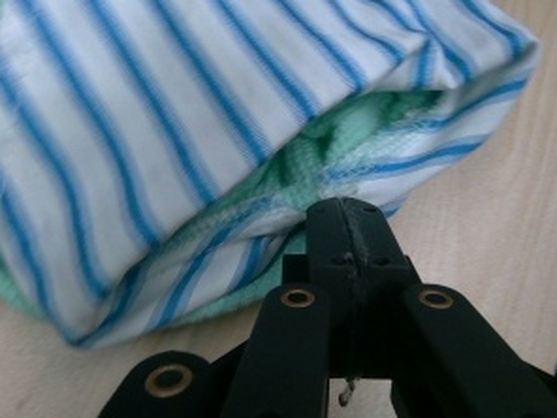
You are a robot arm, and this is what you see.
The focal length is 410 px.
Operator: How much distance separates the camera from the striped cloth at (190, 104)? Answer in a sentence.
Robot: The striped cloth at (190, 104) sits 9.0 cm from the camera.
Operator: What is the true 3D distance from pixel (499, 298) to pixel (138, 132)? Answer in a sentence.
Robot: A straight line from pixel (499, 298) to pixel (138, 132) would be 11.3 cm long.
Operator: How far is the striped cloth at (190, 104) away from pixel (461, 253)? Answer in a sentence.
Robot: From the striped cloth at (190, 104) to pixel (461, 253) it is 9.3 cm.
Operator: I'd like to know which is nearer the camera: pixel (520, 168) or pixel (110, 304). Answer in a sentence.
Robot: Out of pixel (520, 168) and pixel (110, 304), closest to the camera is pixel (110, 304).
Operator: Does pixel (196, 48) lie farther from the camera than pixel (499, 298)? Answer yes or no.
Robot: no
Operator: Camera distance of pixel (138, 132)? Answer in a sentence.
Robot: The camera sees pixel (138, 132) at a depth of 8.9 cm.
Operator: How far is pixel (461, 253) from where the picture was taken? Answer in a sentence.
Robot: Seen from the camera, pixel (461, 253) lies at a depth of 12.6 cm.
